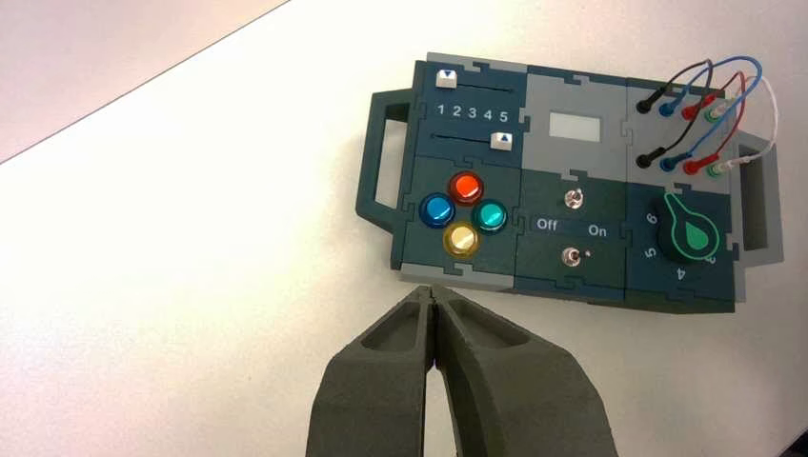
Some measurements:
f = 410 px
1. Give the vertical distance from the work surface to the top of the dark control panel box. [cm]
Its top is 10.7 cm up.
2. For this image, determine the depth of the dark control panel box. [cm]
37.9 cm or so.
